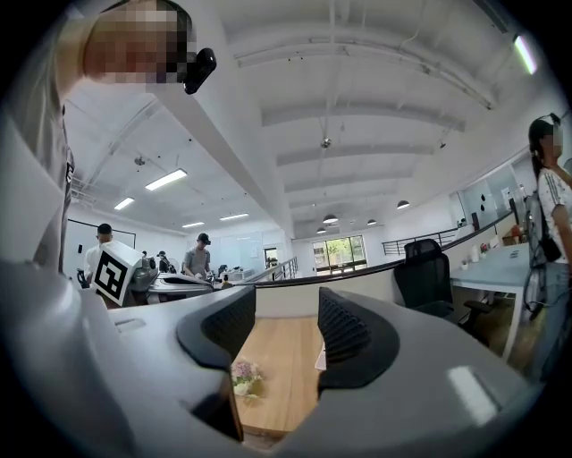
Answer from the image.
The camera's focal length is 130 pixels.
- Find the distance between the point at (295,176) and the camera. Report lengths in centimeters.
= 441.4
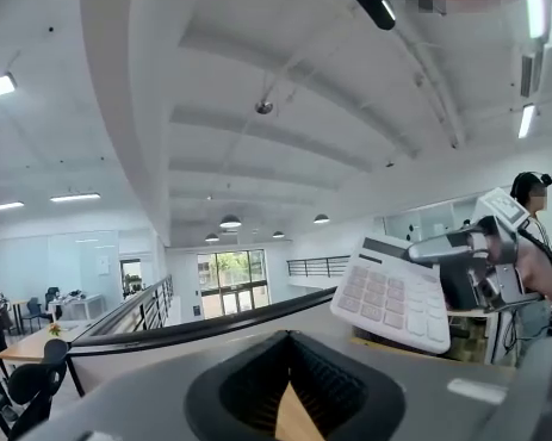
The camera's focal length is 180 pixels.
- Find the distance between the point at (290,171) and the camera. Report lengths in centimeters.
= 543.1
